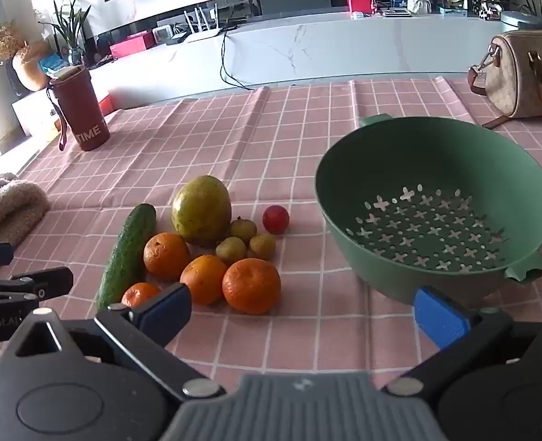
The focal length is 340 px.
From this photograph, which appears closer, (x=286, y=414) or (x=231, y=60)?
(x=286, y=414)

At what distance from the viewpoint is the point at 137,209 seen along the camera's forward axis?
14.85 inches

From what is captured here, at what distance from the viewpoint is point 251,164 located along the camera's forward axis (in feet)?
1.48

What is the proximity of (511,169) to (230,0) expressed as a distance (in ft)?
6.37

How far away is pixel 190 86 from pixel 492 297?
190.5 centimetres

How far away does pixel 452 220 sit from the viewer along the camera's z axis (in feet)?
1.02

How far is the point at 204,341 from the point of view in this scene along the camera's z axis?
10.82 inches

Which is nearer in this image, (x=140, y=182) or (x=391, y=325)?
(x=391, y=325)

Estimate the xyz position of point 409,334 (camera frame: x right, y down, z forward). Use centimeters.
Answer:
(10.4, 8.8, 24.2)

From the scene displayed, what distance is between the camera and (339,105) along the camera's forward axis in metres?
0.54

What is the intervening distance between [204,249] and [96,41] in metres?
2.34

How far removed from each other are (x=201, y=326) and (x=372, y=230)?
0.599ft

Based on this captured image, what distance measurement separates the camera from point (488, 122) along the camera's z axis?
42.6 cm

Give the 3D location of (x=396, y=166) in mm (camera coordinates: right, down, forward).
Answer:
(128, -55, 337)

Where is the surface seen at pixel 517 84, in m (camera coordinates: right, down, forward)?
(0.350, -0.195, 0.378)

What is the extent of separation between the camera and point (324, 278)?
0.981 feet

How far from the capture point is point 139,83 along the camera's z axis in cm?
185.4

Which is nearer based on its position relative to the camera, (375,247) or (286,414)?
(286,414)

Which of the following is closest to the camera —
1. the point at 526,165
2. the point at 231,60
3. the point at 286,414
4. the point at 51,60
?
the point at 286,414

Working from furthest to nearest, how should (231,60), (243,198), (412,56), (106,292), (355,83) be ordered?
(231,60) → (412,56) → (355,83) → (243,198) → (106,292)

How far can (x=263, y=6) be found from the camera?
1.74 meters

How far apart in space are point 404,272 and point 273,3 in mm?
1995

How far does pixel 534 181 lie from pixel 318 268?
209 millimetres
